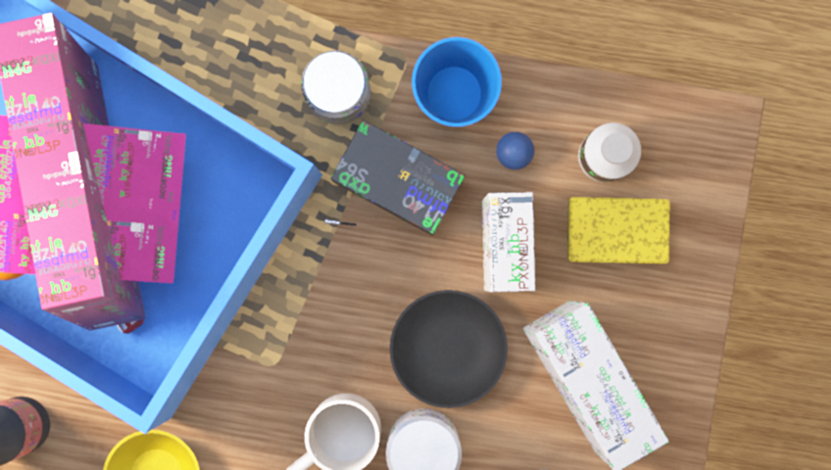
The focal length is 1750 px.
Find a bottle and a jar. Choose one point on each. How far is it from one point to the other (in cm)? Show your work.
Bottle: at (610, 153), depth ≈ 171.1 cm
Jar: at (336, 87), depth ≈ 172.1 cm
Gap in the image plane ≈ 27.6 cm
Depth gap = 172.1 − 171.1 = 1.0 cm
Distance = √(gap in the image plane² + depth gap²) = √(27.6² + 1.0²) = 27.6 cm
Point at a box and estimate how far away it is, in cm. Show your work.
Position in the image: (596, 384)
Edges: (566, 401), (626, 367)
Apparent span = √((626 − 566)² + (401 − 367)²) = 69 px
True span ≈ 6.8 cm
Distance from the camera = focal length × true span ÷ apparent span = 1750 × 6.8 ÷ 69 = 172.5 cm
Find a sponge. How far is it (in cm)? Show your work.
Position in the image: (618, 230)
Edges: (567, 229), (668, 231)
Apparent span = √((668 − 567)² + (231 − 229)²) = 101 px
True span ≈ 10.4 cm
Distance from the camera = focal length × true span ÷ apparent span = 1750 × 10.4 ÷ 101 = 180.2 cm
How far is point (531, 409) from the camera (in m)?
1.818
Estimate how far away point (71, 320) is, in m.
1.663
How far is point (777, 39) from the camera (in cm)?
264.4
